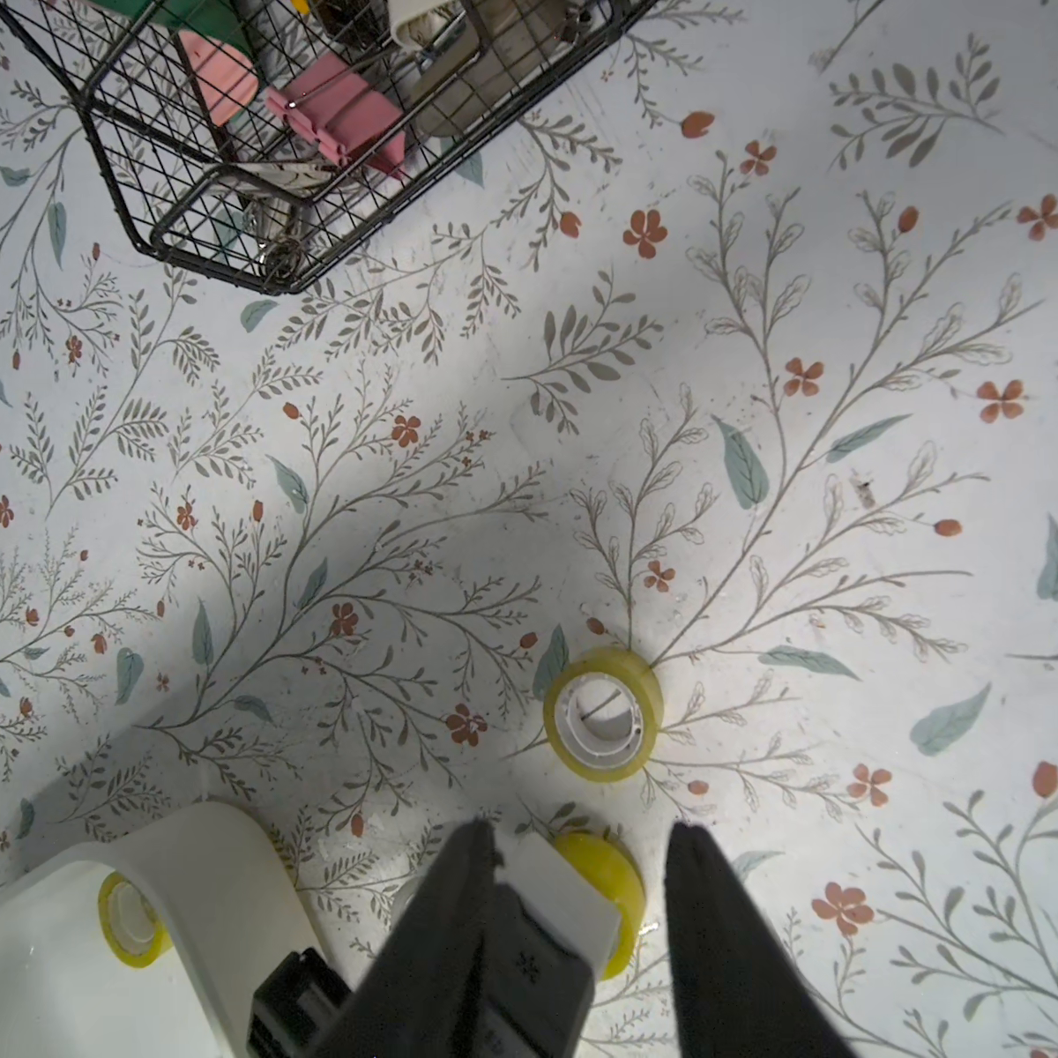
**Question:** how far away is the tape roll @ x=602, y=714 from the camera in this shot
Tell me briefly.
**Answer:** Roughly 0.248 metres.

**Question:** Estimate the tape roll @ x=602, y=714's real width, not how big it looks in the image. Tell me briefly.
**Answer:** I'd say 0.049 metres.

